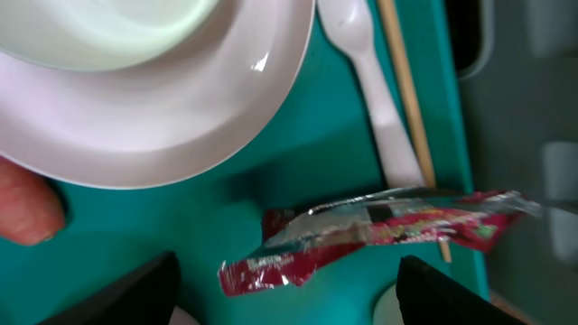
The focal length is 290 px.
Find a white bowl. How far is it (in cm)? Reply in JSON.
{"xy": [77, 35], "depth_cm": 14.3}
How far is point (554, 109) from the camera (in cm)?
11.6
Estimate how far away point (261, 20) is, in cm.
14.6
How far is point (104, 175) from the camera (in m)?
0.148
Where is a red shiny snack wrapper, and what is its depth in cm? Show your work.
Pixel: (312, 236)
Edge pixels: (253, 253), (538, 205)
Span in the image = √((538 - 253)² + (253 - 205)²) = 289 px
Actual span ≈ 13.6 cm
Depth = focal length · actual span / span in the image = 290 · 13.6 / 289 = 13.6 cm
